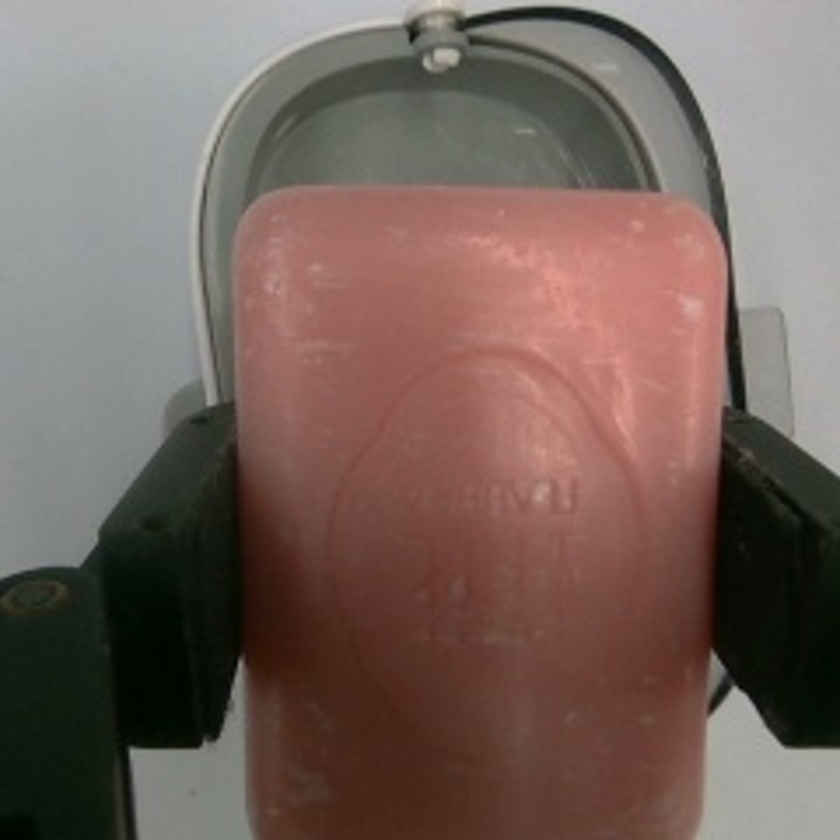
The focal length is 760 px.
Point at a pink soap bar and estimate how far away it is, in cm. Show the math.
Location: (481, 327)
Endpoints: (243, 514), (712, 514)
Size in the image = 712 - 243 = 469 px
True size ≈ 5.1 cm
Depth = focal length * true size / size in the image = 760 * 5.1 / 469 = 8.3 cm
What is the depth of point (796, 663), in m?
0.072
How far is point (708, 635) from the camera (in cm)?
8.5
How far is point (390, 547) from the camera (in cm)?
7.8
